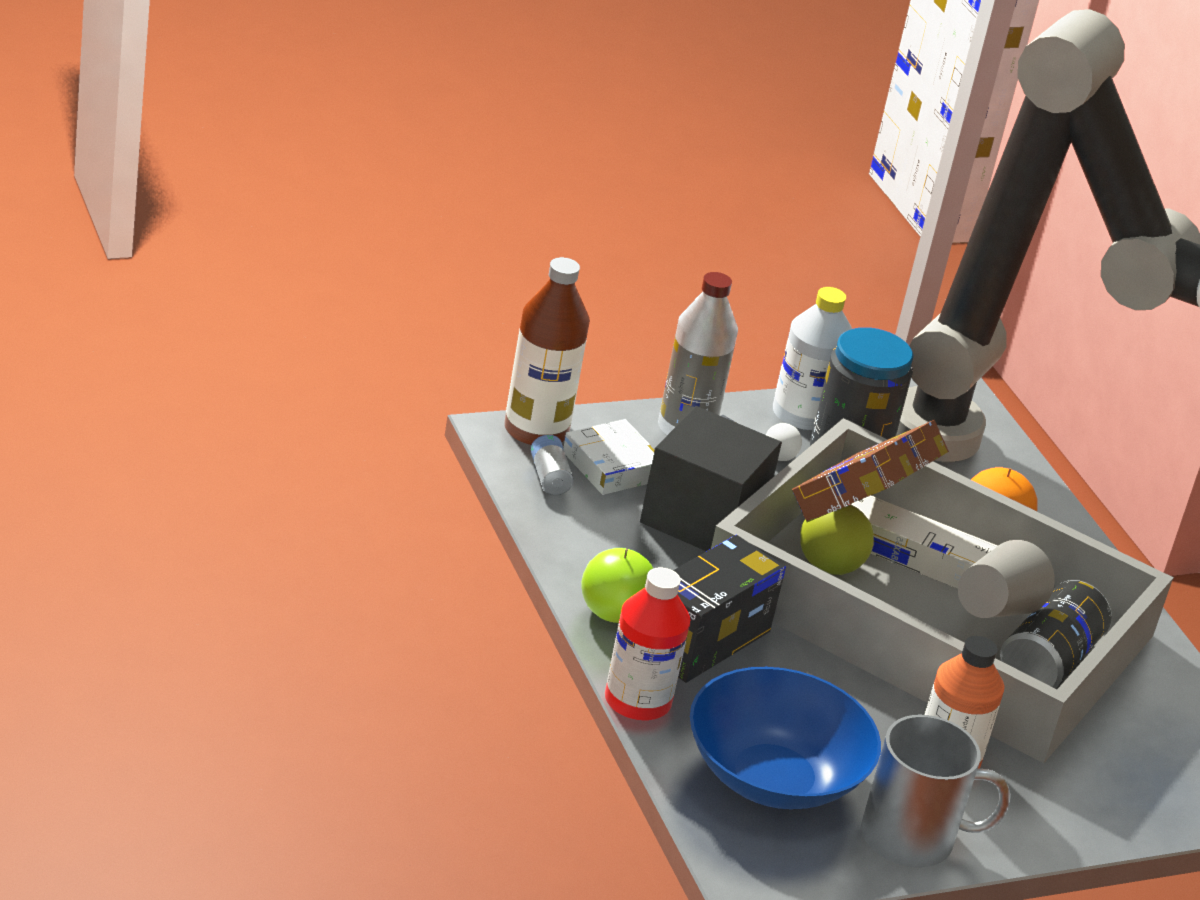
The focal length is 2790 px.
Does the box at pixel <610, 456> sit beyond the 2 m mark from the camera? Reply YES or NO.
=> YES.
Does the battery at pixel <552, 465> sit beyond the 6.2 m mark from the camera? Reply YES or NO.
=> NO.
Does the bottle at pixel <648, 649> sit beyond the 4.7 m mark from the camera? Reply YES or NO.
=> NO.
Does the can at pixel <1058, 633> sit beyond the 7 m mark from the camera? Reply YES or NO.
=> NO.
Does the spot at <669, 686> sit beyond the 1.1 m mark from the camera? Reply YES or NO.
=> YES.
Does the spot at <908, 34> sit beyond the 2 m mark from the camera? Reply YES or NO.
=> YES.
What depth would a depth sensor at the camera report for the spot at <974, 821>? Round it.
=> 2.5 m.
